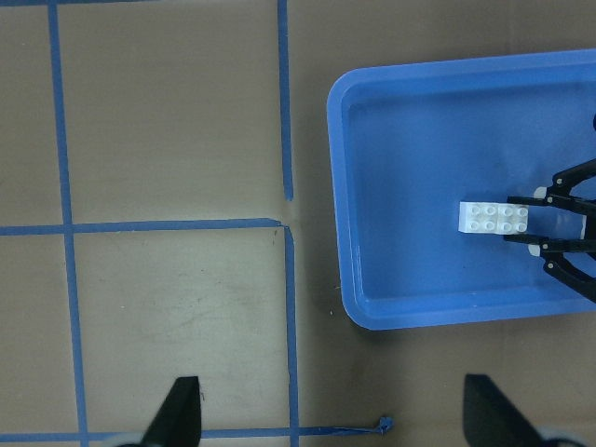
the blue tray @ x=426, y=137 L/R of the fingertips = Right.
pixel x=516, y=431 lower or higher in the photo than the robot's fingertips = Lower.
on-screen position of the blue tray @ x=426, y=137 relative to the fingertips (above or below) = Above.
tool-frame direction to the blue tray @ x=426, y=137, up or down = Up.
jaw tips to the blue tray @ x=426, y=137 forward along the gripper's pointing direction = 314 millimetres.
